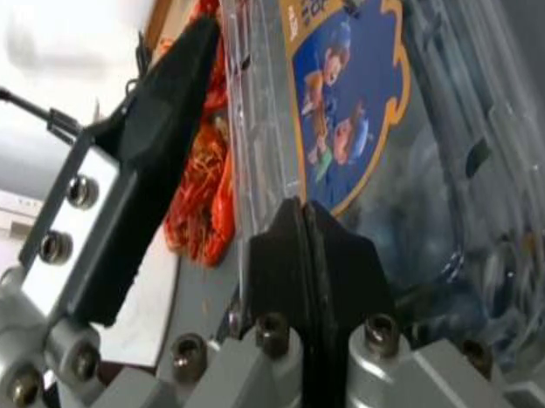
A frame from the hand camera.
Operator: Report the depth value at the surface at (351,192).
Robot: 0.156 meters
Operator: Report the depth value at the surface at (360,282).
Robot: 0.101 meters
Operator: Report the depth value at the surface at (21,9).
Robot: 0.681 meters
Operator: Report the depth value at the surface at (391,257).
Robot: 0.135 meters
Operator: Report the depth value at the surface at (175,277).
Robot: 0.356 meters
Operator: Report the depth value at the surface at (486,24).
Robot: 0.122 meters
